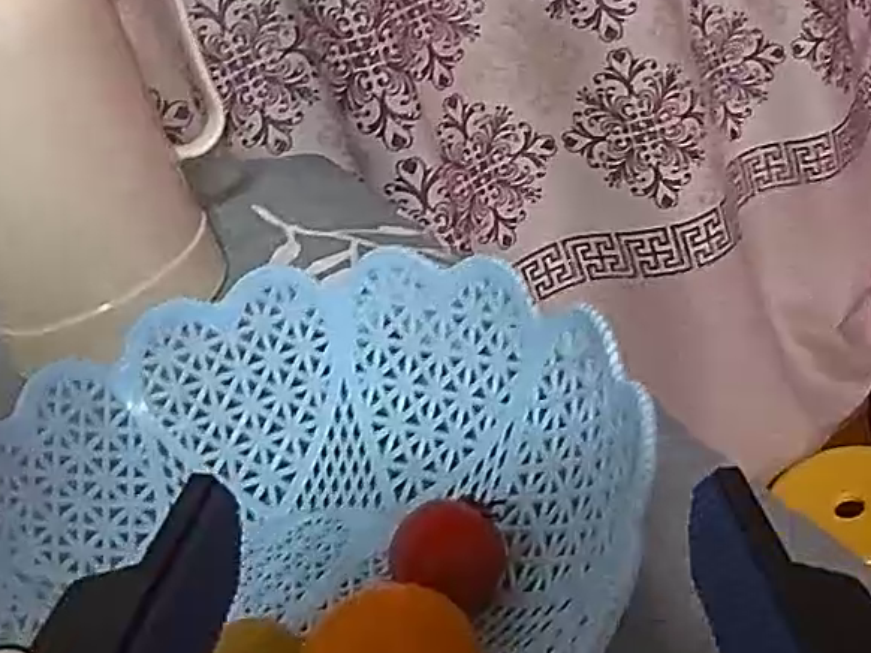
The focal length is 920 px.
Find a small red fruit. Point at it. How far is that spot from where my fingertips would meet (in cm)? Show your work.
Where the fingertips would meet: pixel (474, 505), depth ≈ 12.9 cm
Small red fruit: pixel (445, 548), depth ≈ 21.1 cm
Forward = object depth - fingertip depth = 21.1 - 12.9 = 8.2 cm
Right of the fingertips ≈ -0.6 cm
Down from the fingertips ≈ 3.4 cm
Total distance = √(forward² + right² + down²) = √(8.2² + (-0.6)² + 3.4²) = 8.9 cm
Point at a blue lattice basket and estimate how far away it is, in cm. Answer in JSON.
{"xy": [403, 381], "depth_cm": 27.7}
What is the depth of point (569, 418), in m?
0.225
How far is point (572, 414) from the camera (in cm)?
22.3
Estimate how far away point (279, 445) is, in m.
0.286
